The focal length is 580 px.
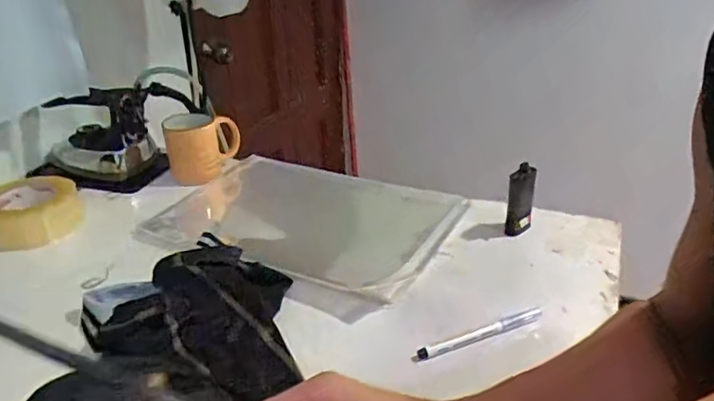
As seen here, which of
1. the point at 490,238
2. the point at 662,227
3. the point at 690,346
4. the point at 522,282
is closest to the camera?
the point at 690,346

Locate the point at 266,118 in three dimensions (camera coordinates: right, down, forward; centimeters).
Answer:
(-22.2, -20.2, 142.6)

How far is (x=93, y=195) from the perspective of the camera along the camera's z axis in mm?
862

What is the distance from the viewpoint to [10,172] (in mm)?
986

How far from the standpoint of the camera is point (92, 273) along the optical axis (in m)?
0.697

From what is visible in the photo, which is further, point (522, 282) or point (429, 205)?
point (429, 205)

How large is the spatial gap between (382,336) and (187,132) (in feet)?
1.529

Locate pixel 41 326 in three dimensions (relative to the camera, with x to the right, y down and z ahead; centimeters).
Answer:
(-37.8, 15.0, 69.2)

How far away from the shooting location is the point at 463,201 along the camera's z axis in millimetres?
800

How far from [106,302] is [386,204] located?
16.62 inches

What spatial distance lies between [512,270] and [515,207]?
0.288 feet

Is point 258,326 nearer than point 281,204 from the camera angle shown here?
Yes

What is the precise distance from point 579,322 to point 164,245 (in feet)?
1.669

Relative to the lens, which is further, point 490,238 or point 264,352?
point 490,238

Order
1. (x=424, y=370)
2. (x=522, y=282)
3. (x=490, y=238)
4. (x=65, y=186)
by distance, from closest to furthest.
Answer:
(x=424, y=370) → (x=522, y=282) → (x=490, y=238) → (x=65, y=186)

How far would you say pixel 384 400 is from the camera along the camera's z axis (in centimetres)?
33.6

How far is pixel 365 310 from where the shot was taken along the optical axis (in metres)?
0.624

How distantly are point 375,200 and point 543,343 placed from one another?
374 millimetres

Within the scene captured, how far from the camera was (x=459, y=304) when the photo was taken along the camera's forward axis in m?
0.646

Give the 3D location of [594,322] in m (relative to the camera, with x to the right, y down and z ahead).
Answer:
(0.247, 0.127, 0.601)

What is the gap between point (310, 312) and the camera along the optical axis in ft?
2.031

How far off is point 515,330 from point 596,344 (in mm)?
186

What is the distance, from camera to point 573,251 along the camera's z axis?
28.24 inches
